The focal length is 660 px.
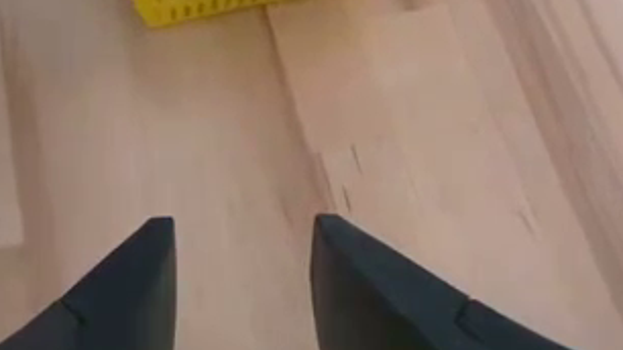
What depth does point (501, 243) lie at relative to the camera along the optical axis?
323 millimetres

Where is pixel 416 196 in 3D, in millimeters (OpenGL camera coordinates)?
(47, -9, -323)

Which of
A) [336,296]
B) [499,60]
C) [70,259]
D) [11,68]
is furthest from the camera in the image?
[499,60]

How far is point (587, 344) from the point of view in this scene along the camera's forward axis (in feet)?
1.03

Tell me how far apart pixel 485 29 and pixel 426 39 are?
1.26 inches

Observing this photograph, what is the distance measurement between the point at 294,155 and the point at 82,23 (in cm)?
12.8

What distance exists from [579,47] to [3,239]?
0.30 meters

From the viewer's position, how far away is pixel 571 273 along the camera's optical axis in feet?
1.06

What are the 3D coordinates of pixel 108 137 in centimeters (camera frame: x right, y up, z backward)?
(-9.7, 1.8, -30.6)

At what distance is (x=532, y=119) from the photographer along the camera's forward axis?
34.7 centimetres

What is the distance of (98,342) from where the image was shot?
0.06m

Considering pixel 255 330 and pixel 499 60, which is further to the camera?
pixel 499 60

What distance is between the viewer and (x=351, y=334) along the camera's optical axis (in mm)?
90

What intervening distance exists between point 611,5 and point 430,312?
34.8 cm

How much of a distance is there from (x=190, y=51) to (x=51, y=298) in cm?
13.7

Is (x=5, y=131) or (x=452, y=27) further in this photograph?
(x=452, y=27)

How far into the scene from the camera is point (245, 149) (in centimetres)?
31.6

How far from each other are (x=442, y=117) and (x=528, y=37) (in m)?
0.07

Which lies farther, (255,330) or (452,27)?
(452,27)

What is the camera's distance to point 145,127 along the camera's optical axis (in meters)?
0.31

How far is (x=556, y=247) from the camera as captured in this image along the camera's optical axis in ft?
1.07

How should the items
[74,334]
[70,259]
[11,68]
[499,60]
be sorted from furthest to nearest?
[499,60] → [11,68] → [70,259] → [74,334]

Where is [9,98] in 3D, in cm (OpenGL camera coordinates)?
(-14.8, 3.7, -30.3)
